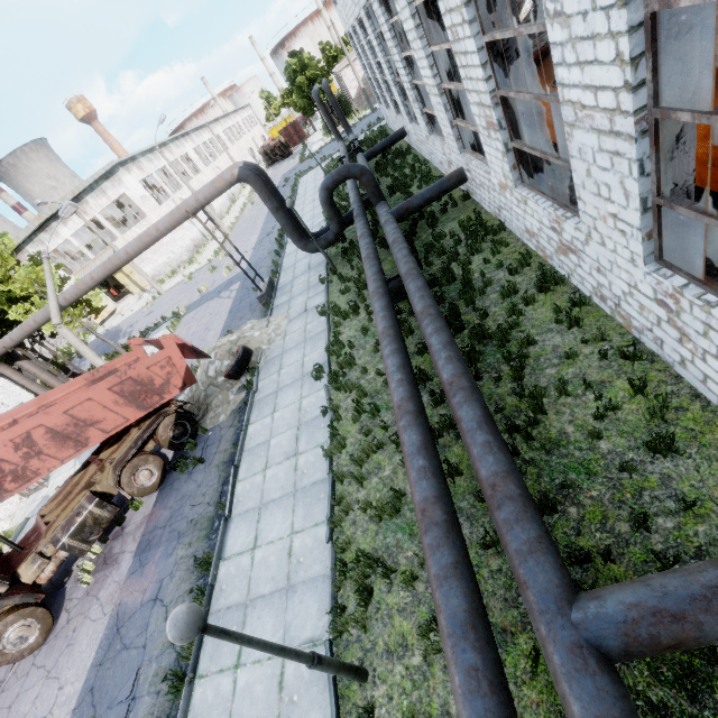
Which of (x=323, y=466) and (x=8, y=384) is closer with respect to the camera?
(x=323, y=466)

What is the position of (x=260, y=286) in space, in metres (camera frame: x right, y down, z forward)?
(-4.87, -3.59, 17.83)

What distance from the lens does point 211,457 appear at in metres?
11.1

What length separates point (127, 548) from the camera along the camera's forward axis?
10.2 m

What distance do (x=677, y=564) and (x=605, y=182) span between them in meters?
5.08

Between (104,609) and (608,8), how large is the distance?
47.0 feet

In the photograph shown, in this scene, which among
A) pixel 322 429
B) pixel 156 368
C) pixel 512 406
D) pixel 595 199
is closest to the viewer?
pixel 595 199

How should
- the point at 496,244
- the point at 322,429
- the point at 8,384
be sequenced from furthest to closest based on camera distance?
the point at 8,384
the point at 496,244
the point at 322,429

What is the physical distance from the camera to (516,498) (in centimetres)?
453

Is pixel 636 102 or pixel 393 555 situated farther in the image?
pixel 393 555

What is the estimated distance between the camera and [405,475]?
23.3 feet

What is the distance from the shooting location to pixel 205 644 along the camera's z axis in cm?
689

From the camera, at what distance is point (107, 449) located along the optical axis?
1141 cm

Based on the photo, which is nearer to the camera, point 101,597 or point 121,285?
point 101,597

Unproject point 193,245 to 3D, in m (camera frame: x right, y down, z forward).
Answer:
(-17.24, -11.86, 37.41)

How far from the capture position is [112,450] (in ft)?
36.1

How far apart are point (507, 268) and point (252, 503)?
344 inches

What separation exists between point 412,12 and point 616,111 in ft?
29.2

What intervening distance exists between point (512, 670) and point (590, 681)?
63.7 inches

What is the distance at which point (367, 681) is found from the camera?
515 centimetres

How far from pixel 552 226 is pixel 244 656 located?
33.7 feet

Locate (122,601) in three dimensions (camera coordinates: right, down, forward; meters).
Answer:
(-5.83, 5.99, 8.86)

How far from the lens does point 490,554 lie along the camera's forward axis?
5410 mm
